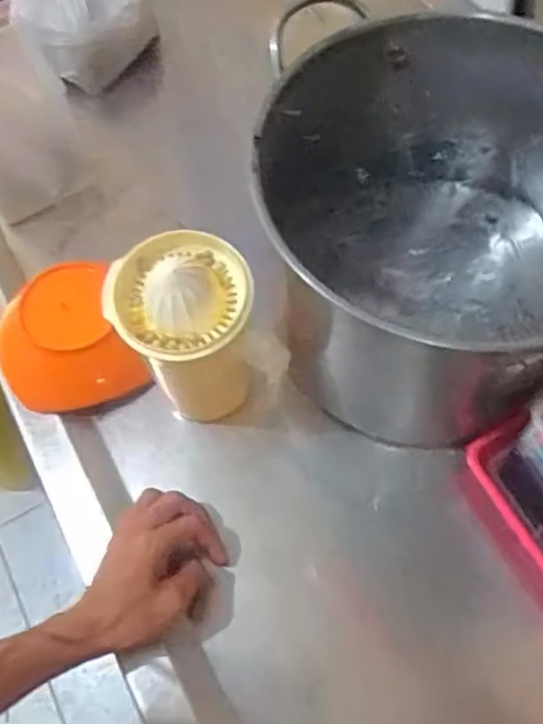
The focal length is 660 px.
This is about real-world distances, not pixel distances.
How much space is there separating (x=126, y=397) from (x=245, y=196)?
27.9 centimetres

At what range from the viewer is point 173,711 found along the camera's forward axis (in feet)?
1.842

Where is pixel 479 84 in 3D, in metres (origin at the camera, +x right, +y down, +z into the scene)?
(0.191, -0.255, 0.590)

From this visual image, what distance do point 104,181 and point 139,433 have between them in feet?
1.121

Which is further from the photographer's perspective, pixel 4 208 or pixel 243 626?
pixel 4 208

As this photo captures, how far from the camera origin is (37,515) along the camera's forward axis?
1469mm

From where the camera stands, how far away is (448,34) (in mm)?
550

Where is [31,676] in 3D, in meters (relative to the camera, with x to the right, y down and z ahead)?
(-0.178, 0.233, 0.503)

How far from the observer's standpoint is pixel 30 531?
1.462 metres

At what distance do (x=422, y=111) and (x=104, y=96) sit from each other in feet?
1.556

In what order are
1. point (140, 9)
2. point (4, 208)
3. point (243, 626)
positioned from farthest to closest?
1. point (140, 9)
2. point (4, 208)
3. point (243, 626)

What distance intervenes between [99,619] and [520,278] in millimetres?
449

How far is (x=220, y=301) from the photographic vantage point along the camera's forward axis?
52.5 cm

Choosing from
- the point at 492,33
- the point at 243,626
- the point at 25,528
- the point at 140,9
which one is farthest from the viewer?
the point at 25,528

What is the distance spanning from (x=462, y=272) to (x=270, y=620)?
0.360 m

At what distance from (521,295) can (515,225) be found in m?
0.081

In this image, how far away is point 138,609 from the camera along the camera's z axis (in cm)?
52.6

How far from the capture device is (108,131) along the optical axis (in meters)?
0.876

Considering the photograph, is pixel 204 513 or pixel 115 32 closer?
pixel 204 513

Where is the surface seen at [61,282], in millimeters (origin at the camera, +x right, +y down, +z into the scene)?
(-214, -81, 666)

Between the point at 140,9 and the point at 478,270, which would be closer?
the point at 478,270

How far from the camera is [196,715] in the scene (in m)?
0.564

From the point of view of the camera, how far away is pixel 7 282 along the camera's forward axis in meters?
0.772
